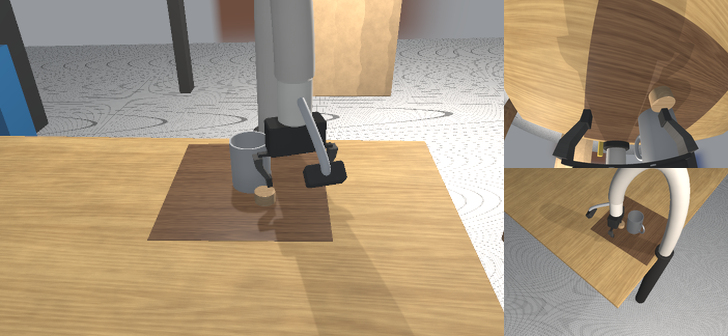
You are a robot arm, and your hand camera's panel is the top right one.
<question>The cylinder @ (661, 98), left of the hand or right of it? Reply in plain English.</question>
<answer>Right!</answer>
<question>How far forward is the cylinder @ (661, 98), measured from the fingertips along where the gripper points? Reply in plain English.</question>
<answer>Close to 1.5 cm.</answer>
